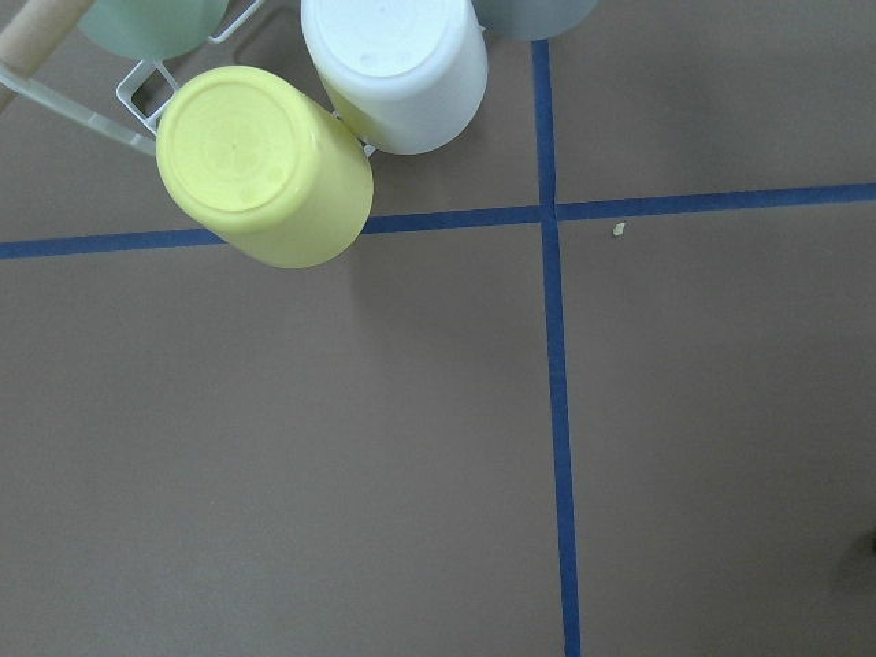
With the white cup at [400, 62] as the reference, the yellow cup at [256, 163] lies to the left in the picture.
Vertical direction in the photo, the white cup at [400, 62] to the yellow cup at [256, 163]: down.
